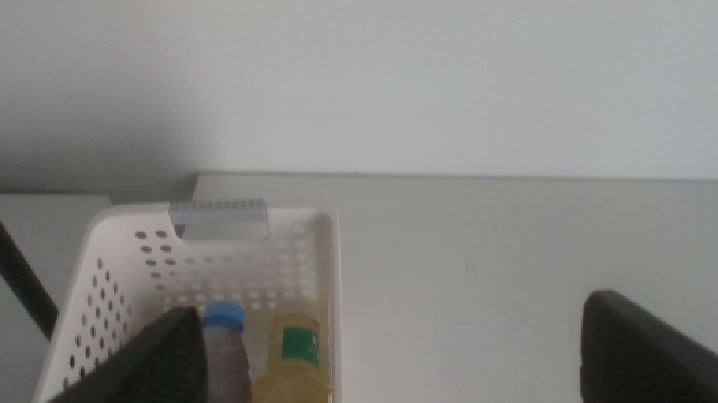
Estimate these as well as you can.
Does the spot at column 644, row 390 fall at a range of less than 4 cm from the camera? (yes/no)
No.

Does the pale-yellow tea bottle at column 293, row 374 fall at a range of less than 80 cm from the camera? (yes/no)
Yes.

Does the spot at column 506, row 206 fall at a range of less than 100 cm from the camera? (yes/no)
Yes.

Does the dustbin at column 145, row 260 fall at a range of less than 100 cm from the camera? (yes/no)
Yes.

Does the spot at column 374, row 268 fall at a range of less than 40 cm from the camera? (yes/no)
No.

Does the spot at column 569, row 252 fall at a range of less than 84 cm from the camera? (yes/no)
Yes.

